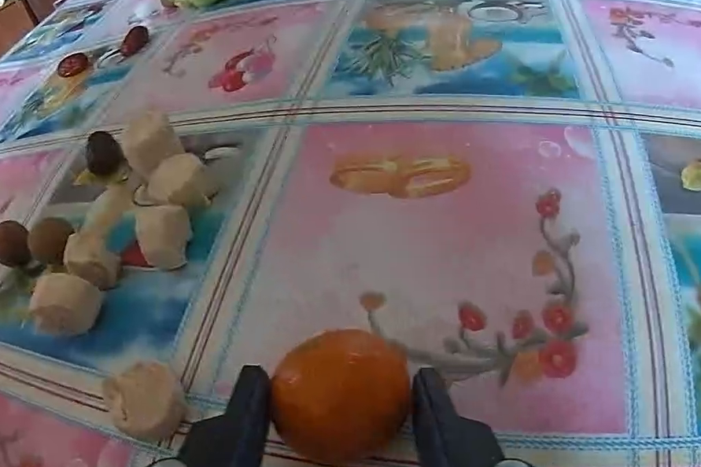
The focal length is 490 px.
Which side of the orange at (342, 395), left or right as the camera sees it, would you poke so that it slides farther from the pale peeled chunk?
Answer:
left
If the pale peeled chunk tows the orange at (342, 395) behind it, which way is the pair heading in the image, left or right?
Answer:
left
